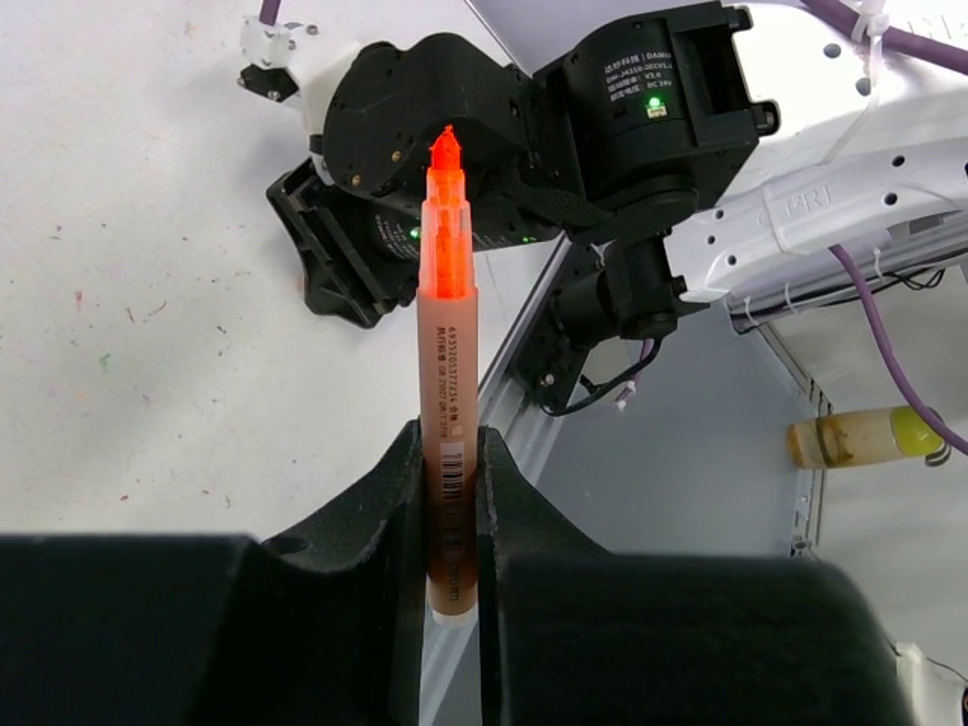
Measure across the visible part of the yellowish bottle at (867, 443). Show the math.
True size ≈ 7.0 cm
Edge pixels: (867, 410), (868, 463)
Size in pixels = √((868 - 867)² + (463 - 410)²) = 53 px
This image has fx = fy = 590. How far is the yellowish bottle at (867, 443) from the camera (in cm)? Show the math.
Depth = focal length × true size / size in pixels = 590 × 7.0 / 53 = 77.9 cm
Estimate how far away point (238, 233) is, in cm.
40.4
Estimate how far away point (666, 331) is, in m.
0.492
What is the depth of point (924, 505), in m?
1.000
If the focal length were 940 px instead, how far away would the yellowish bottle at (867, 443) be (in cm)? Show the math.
Depth = focal length × true size / size in pixels = 940 × 7.0 / 53 = 124.2 cm
